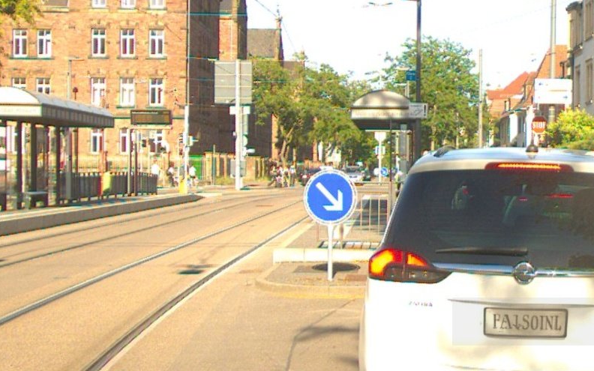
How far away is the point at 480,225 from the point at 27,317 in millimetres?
7965

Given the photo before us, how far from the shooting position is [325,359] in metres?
9.76

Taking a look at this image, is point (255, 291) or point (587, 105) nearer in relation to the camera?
point (255, 291)

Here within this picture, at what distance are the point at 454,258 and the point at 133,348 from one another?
528 centimetres

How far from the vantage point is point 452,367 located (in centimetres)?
596

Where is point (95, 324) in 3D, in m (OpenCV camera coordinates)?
(-1.96, 1.30, 12.36)

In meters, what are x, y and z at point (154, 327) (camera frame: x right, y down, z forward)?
(-1.35, 1.31, 12.07)

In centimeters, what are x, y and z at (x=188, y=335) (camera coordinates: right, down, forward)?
(-99, 132, 1148)

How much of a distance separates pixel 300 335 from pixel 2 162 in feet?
80.7

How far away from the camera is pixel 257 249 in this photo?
23.0 meters

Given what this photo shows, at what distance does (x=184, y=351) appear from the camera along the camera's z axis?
10.4 meters

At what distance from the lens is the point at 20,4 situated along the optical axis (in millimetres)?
59712

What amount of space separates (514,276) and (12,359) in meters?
5.43

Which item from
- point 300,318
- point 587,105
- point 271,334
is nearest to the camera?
point 271,334

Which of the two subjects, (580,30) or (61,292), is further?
(580,30)

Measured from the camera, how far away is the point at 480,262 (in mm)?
5890

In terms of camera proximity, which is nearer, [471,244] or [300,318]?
[471,244]

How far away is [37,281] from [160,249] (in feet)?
21.3

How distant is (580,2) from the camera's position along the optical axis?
73.3m

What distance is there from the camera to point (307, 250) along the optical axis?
17.8 m

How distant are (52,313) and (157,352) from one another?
316cm

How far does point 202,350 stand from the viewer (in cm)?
1039

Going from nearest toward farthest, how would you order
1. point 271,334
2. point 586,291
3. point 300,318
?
point 586,291 < point 271,334 < point 300,318
